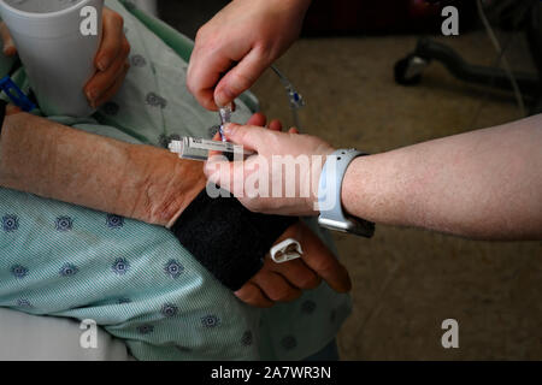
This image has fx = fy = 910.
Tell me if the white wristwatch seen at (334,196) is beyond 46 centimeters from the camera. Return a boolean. True
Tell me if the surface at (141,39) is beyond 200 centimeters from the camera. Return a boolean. False
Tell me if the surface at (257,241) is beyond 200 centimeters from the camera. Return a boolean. False
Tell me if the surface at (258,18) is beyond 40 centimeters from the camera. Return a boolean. True
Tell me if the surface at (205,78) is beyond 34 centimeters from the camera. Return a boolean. True
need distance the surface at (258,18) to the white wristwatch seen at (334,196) About 18.6 centimeters.
